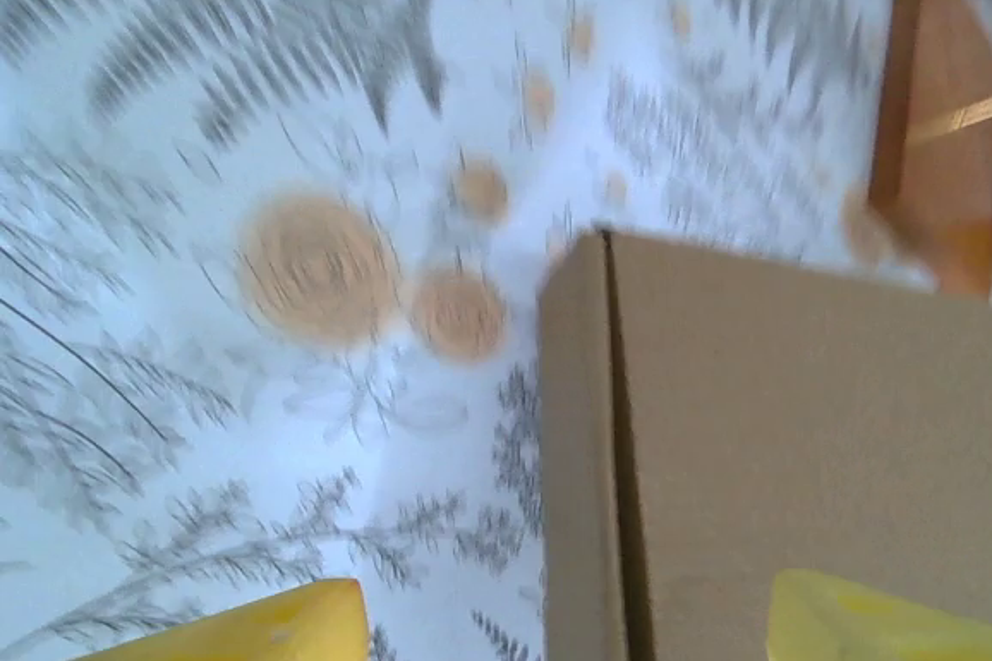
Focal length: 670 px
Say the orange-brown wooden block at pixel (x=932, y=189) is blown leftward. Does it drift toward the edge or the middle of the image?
The middle.

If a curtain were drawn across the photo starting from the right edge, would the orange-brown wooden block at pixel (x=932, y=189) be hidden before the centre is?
Yes.

